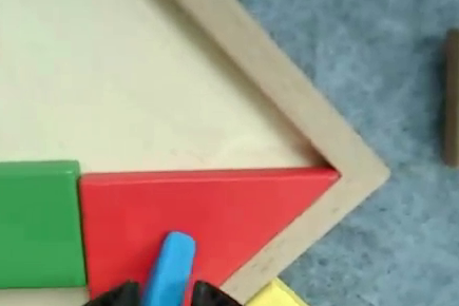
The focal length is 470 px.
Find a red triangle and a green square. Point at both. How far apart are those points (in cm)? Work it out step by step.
Red triangle: at (233, 211), depth ~ 12.7 cm
Green square: at (13, 211), depth ~ 12.6 cm
Offset across the image ~ 5.8 cm
Depth offset = 12.7 - 12.6 = 0.1 cm
Straight-line distance = sqrt(offset across the image**2 + depth offset**2) = sqrt(5.8**2 + 0.1**2) = 5.8 cm
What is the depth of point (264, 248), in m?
0.13
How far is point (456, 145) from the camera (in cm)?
12.3
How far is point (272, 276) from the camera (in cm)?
13.4
